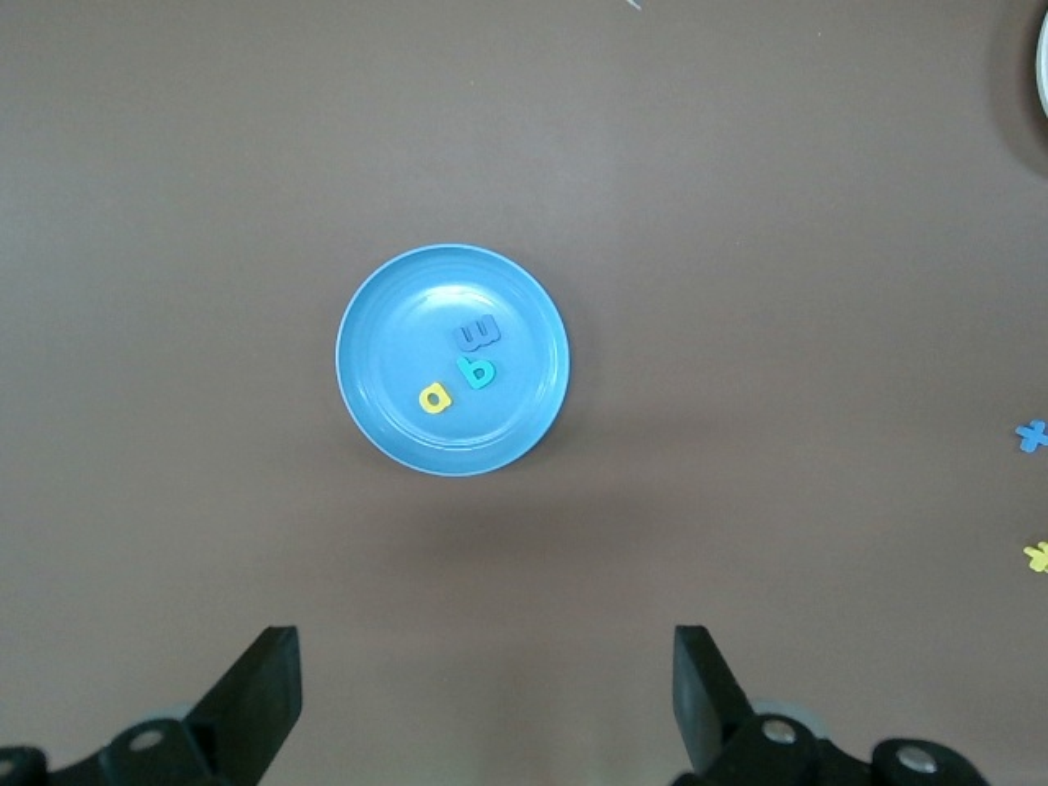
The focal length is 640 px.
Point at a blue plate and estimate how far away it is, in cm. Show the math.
Pixel: (452, 364)
Edge pixels: (336, 360), (569, 360)
Size in the image = 569 - 336 = 233 px
Real size ≈ 19.7 cm
Depth = focal length × real size / size in the image = 640 × 19.7 / 233 = 54.1 cm
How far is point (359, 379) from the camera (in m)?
0.547
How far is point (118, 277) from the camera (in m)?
0.547
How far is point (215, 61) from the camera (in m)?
0.517
